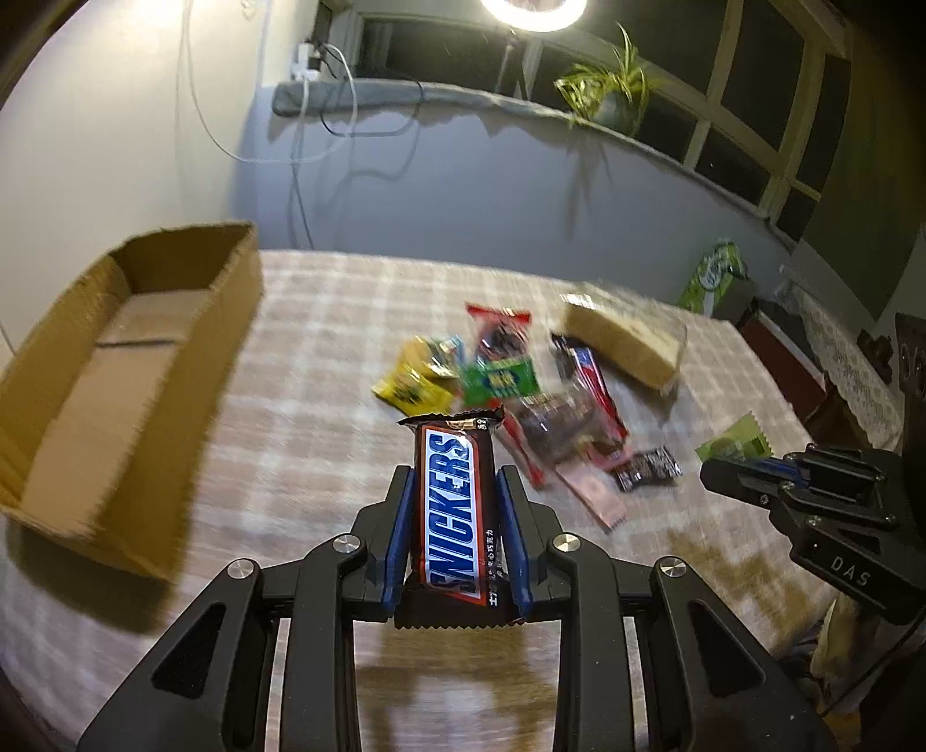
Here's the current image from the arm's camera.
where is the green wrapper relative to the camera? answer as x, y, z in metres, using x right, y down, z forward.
0.137, 0.030, 0.133
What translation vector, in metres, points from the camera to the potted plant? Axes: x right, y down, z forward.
0.318, -0.600, 0.513
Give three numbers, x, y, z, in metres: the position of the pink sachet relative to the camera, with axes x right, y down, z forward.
0.079, 0.061, 0.190
